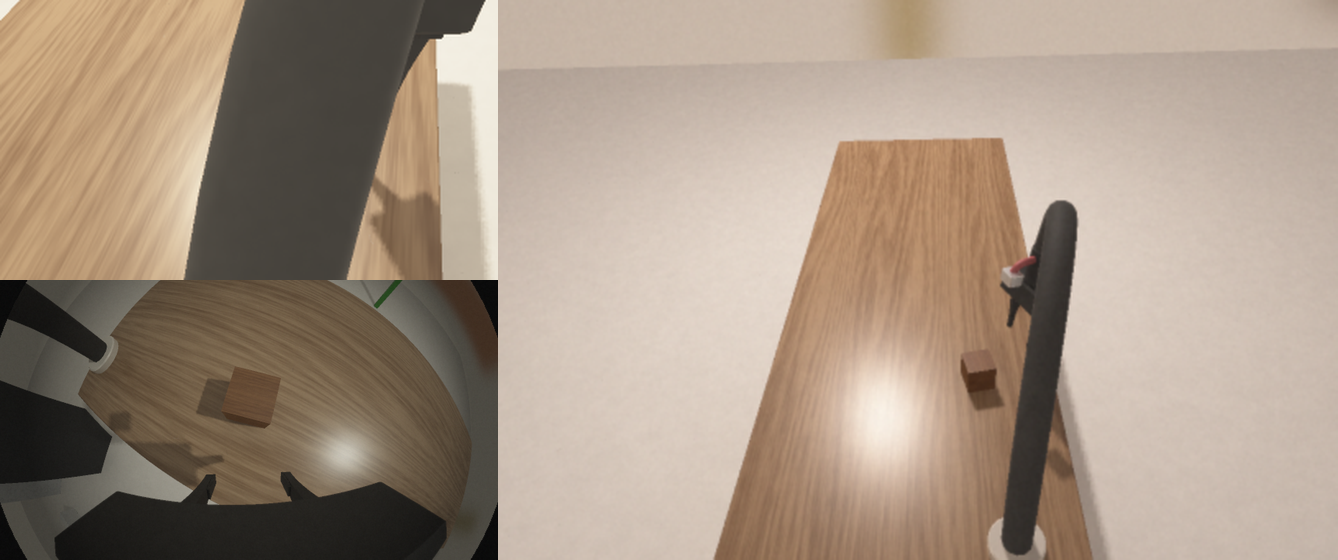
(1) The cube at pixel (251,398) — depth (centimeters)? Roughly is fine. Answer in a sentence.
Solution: The z-distance from the camera to the cube at pixel (251,398) is 18 cm.
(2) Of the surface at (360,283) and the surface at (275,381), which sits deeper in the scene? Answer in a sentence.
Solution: Between the surface at (360,283) and the surface at (275,381), the one lying at greater depth is the surface at (360,283).
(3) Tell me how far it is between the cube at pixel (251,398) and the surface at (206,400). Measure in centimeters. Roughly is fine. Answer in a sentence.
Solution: From the cube at pixel (251,398) to the surface at (206,400) it is 9 cm.
